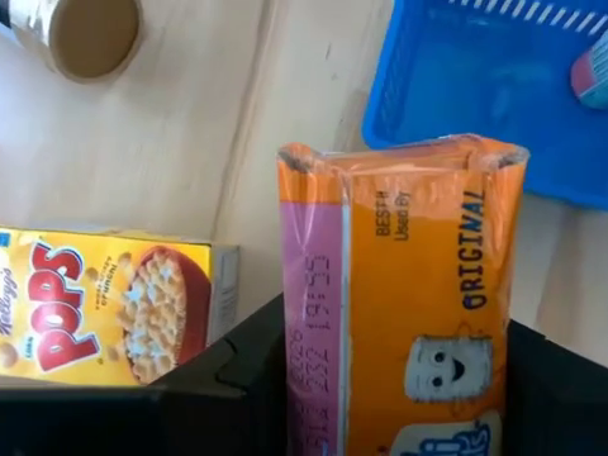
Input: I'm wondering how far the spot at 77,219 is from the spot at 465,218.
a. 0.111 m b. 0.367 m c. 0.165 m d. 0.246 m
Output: d.
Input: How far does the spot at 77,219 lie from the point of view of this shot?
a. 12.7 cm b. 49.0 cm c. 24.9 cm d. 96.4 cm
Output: c.
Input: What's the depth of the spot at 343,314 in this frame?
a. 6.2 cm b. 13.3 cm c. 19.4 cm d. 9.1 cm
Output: a.
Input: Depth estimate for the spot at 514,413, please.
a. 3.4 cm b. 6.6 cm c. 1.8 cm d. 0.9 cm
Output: b.
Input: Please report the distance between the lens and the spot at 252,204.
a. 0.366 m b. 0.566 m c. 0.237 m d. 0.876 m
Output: c.
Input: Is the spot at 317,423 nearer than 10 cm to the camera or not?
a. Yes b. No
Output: a.
